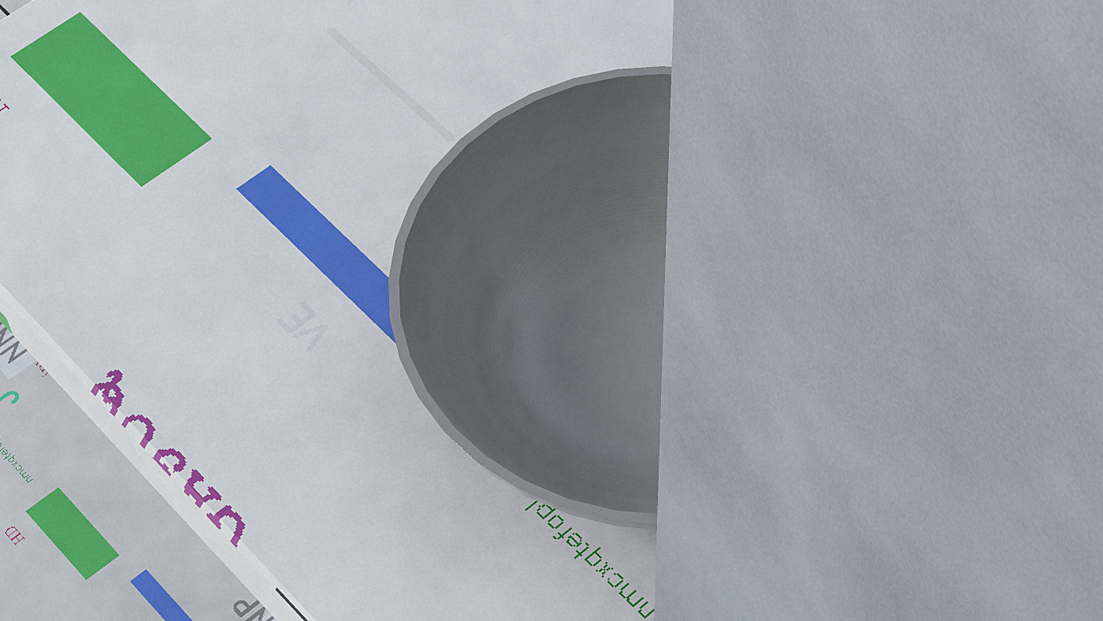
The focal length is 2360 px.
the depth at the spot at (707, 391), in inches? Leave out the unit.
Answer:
19.7
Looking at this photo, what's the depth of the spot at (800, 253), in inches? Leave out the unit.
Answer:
16.6
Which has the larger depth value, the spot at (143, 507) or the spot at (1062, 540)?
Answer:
spot at (143, 507)
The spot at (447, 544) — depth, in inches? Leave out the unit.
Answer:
26.3
